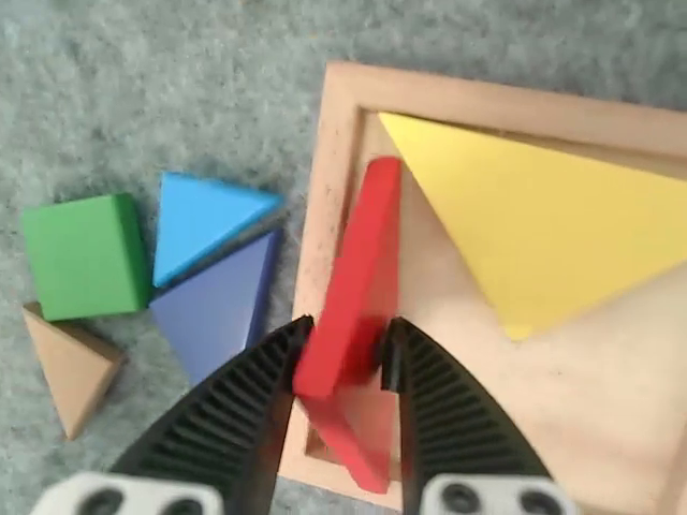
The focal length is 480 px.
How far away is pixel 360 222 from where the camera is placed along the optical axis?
118 millimetres

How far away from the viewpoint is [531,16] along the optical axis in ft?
0.39

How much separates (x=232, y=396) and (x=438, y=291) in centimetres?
6.5

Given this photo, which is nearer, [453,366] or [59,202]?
[453,366]

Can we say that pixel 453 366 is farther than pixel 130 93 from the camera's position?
No

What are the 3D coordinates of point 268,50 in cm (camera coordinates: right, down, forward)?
(-2.3, -5.7, 13.3)

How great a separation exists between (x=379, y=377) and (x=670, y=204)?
0.08 m

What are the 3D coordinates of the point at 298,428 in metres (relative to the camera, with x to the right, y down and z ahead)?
(-0.016, 0.051, 0.144)

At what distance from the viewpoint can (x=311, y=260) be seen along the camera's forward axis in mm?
132

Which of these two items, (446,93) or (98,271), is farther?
(98,271)

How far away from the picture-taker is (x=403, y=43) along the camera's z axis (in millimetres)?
126

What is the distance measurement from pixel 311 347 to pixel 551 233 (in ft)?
0.21

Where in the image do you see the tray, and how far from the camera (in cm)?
(322,160), 12.7 cm

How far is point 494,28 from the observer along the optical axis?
0.12 m

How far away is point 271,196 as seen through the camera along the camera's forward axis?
0.13m

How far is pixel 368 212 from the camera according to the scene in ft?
0.39

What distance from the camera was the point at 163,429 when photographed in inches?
3.38

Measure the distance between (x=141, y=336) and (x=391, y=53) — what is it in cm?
11.6
